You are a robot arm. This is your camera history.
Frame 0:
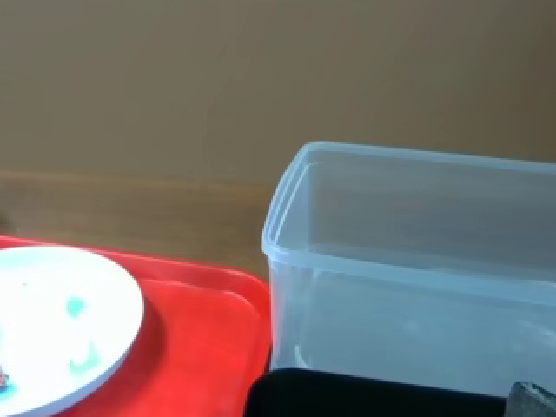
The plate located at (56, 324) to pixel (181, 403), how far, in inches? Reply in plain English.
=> The plate located at (56, 324) and pixel (181, 403) sit about 4.6 in from each other.
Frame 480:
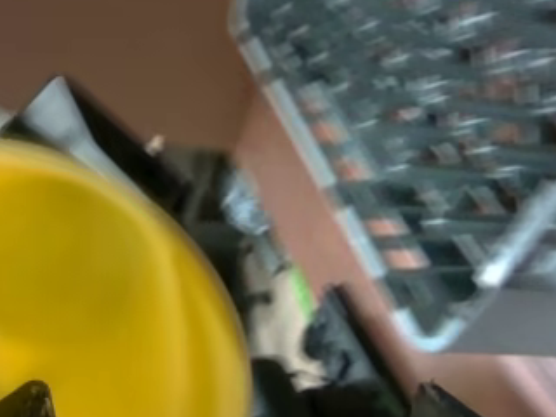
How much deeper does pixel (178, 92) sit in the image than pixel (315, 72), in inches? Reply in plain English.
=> The depth of pixel (178, 92) minus the depth of pixel (315, 72) comes out to 10.1 in.
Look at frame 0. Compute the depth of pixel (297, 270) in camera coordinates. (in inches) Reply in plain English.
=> Relative to the camera, pixel (297, 270) sits at a depth of 11.9 in.
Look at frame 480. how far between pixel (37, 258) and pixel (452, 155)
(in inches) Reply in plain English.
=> In the real scene, pixel (37, 258) and pixel (452, 155) are separated by 14.9 in, point to point.
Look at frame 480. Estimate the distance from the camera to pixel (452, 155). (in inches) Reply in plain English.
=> The camera is separated from pixel (452, 155) by 17.6 in.
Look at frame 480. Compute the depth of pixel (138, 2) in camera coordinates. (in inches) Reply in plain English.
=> The distance between the lens and pixel (138, 2) is 28.1 in.
